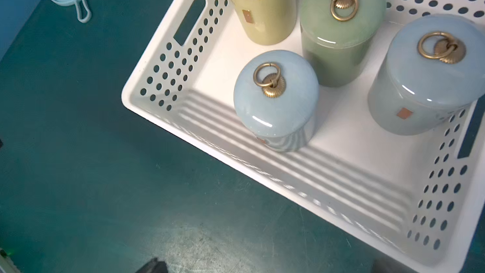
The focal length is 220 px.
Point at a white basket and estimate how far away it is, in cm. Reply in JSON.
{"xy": [364, 176], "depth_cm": 25.7}
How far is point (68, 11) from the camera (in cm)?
42.0
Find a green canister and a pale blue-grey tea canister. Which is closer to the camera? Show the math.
Green canister: at (342, 4), depth ≈ 20.1 cm
Pale blue-grey tea canister: at (439, 69), depth ≈ 17.8 cm
Comparison: 17.8 < 20.1
Closer: pale blue-grey tea canister
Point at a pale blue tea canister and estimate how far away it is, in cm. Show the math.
Location: (277, 88)
Edge pixels: (233, 94), (316, 105)
Size in pixels = sqrt((316 - 233)^2 + (105 - 94)^2) = 84 px
Real size ≈ 7.7 cm
Distance = focal length * real size / size in pixels = 220 * 7.7 / 84 = 20.2 cm
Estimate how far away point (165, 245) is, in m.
0.29
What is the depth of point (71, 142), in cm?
35.3
